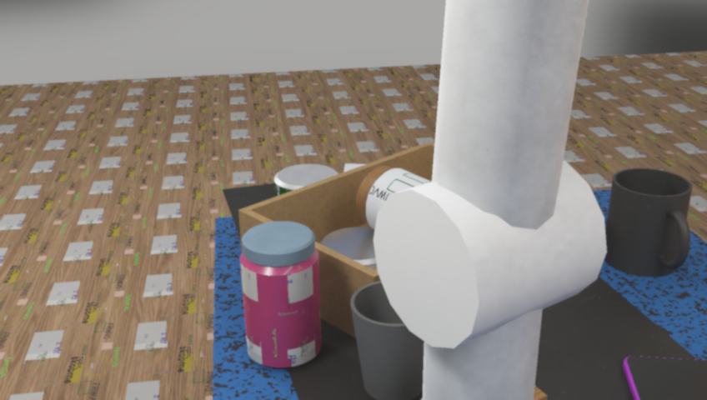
Is the jar at pixel 281,294 more remote from the camera than the mug at pixel 648,222? Yes or no?
No.
I'm trying to tell which is farther from the camera, point 516,182 or the cup at pixel 386,347. Tell me briefly.
The cup at pixel 386,347, by depth.
does the camera sit more than 2 m from point 128,215
Yes or no?
Yes.
Guess how far point 105,181 is from the lens. Answer in a sentence.
That's 3.577 m.
What's the distance to point 513,41 from the camera position? Answer in a sentence.
The camera is 0.397 m from point 513,41.
Going by depth from the camera, is point 510,208 the nearer one relative to point 400,144? Yes or no?
Yes.
